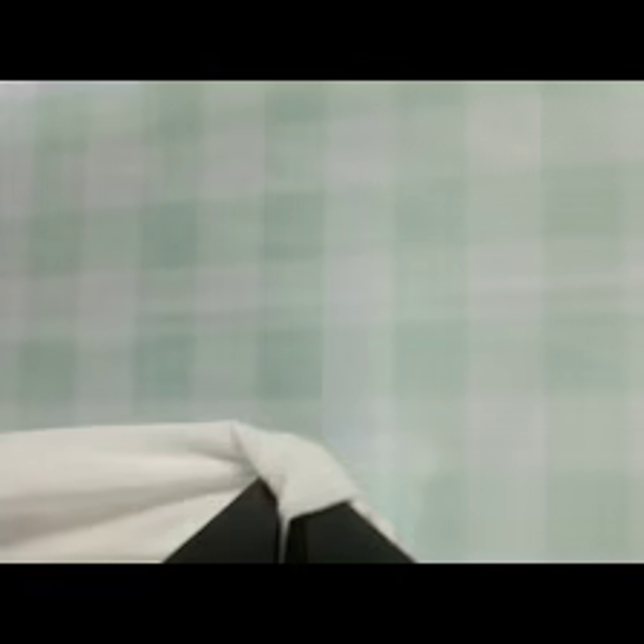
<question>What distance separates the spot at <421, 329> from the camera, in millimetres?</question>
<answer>The depth is 358 millimetres.</answer>
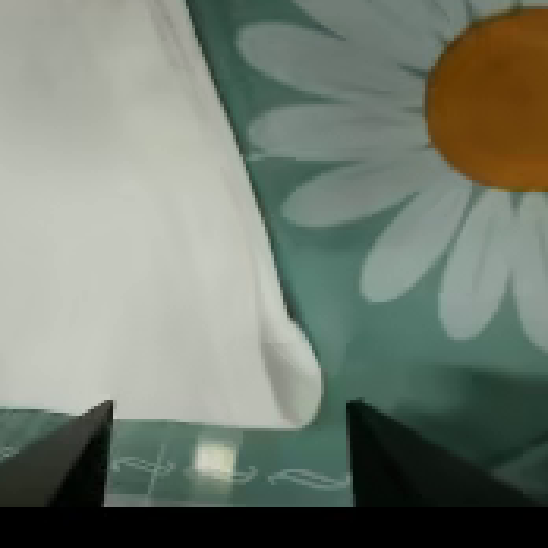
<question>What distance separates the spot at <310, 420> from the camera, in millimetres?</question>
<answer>The depth is 214 millimetres.</answer>
